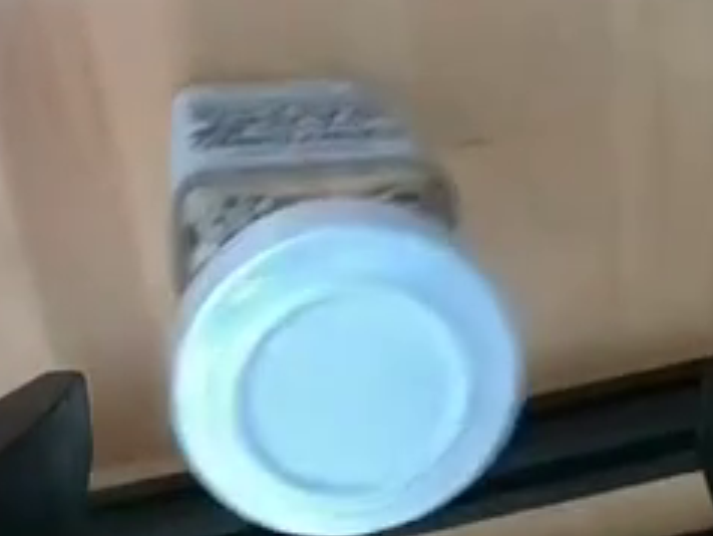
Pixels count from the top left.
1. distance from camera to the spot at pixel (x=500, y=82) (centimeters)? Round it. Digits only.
22
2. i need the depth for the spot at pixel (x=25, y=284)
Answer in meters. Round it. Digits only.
0.22
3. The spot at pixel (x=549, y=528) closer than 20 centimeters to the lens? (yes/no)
no
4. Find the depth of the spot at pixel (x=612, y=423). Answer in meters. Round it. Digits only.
0.25
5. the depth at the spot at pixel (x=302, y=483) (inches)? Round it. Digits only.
5
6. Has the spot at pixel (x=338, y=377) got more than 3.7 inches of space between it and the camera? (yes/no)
yes
